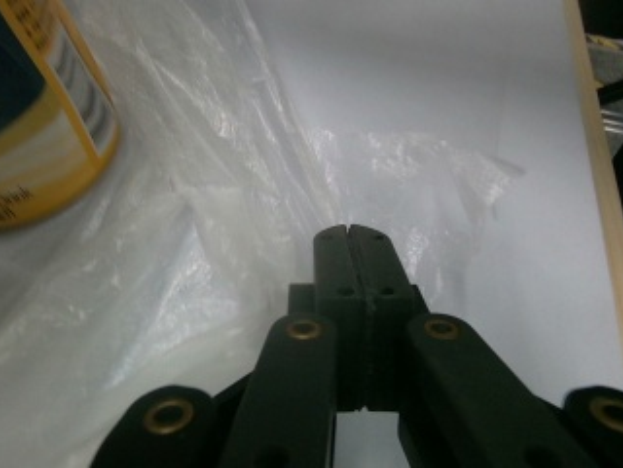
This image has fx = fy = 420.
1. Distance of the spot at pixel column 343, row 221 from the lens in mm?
116 millimeters.
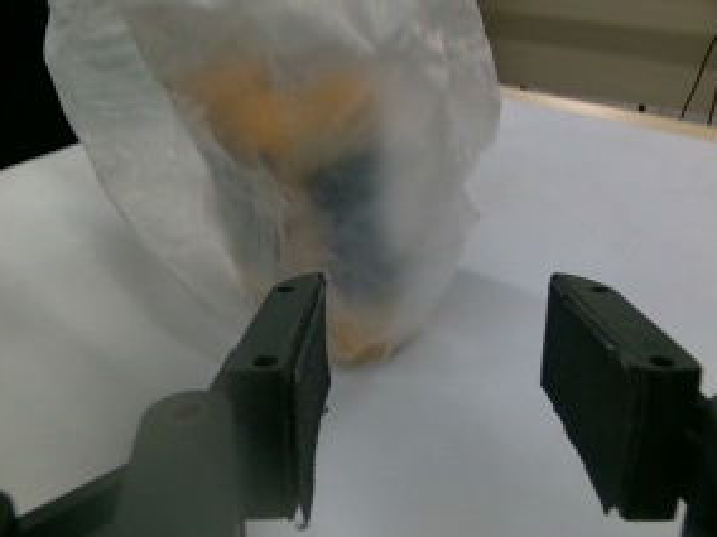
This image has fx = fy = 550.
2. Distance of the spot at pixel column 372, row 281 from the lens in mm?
249 millimeters.
